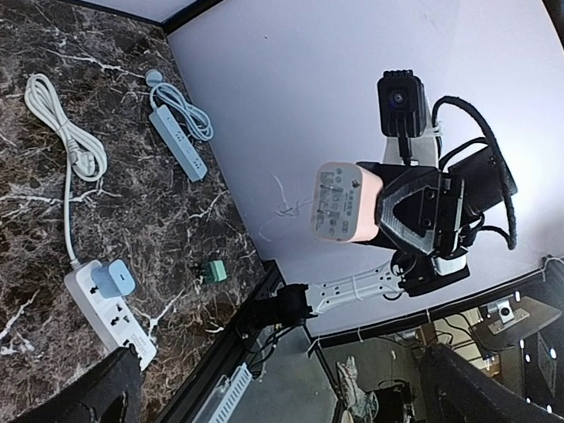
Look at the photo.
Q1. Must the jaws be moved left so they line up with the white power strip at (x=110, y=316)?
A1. yes

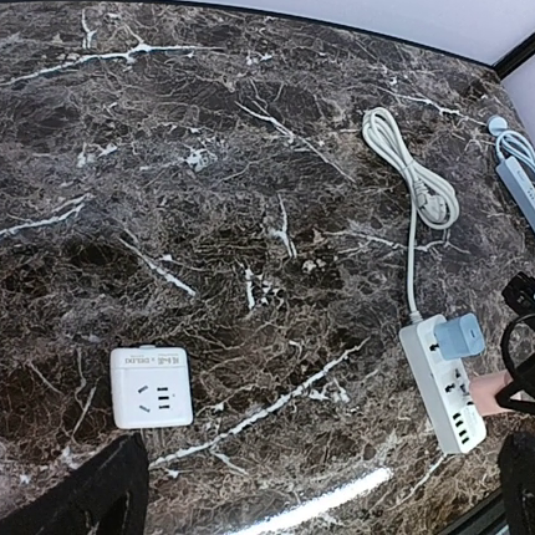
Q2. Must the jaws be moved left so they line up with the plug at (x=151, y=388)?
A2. yes

